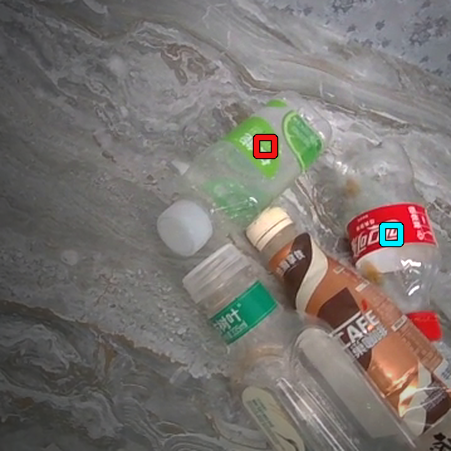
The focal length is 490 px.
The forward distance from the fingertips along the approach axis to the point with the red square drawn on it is twenty-five centimetres.
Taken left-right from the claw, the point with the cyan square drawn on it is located thirteen centimetres right.
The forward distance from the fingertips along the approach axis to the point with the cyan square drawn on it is twenty-three centimetres.
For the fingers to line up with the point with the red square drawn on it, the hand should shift four centimetres right.
